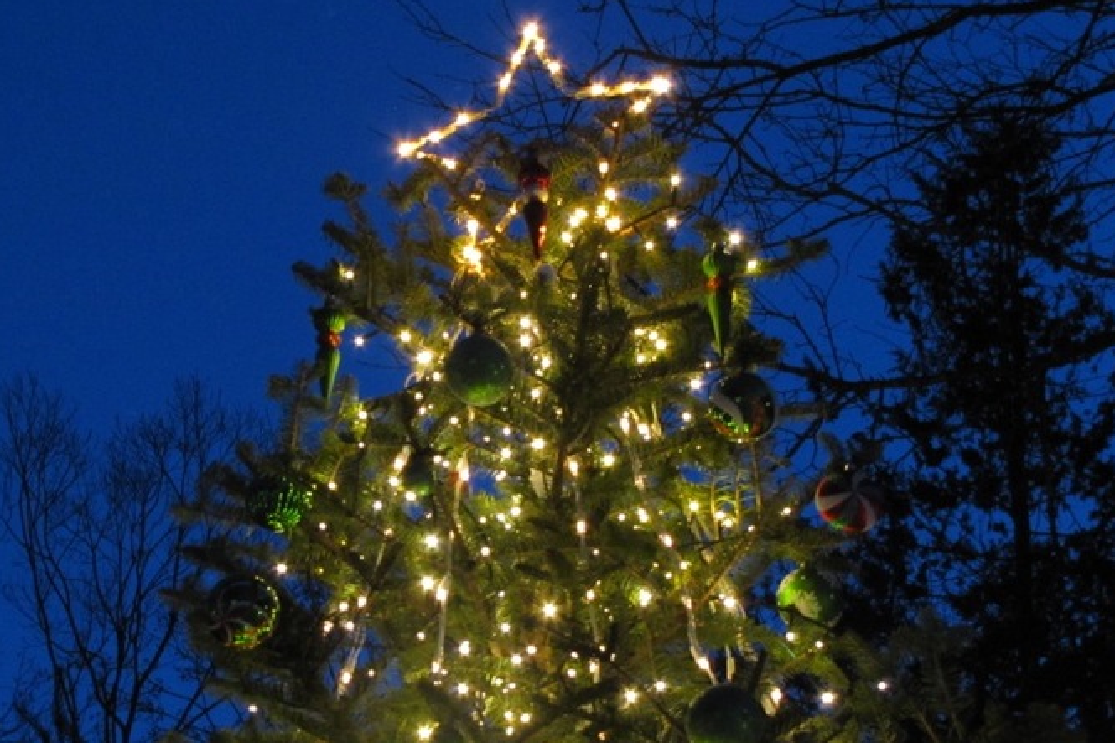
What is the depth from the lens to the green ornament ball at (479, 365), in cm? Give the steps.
Edge pixels: (479, 331), (479, 407)
Physical size across the line of sight ~ 20.7 cm
Size in pixels = 407 - 331 = 76 px
Focal length ~ 1200 px
Depth = focal length * physical size / size in pixels = 1200 * 20.7 / 76 = 326.8 cm
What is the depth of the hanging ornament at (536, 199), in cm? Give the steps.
Edge pixels: (534, 152), (534, 257)
Physical size across the line of sight ~ 33.1 cm
Size in pixels = 257 - 152 = 105 px
Depth = focal length * physical size / size in pixels = 1200 * 33.1 / 105 = 378.3 cm
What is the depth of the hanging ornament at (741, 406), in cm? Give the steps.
Edge pixels: (742, 371), (742, 441)
Physical size across the line of sight ~ 19.7 cm
Size in pixels = 441 - 371 = 70 px
Depth = focal length * physical size / size in pixels = 1200 * 19.7 / 70 = 337.7 cm
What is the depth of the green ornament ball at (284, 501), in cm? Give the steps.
Edge pixels: (247, 504), (312, 504)
Physical size across the line of sight ~ 18.3 cm
Size in pixels = 312 - 247 = 65 px
Depth = focal length * physical size / size in pixels = 1200 * 18.3 / 65 = 337.8 cm
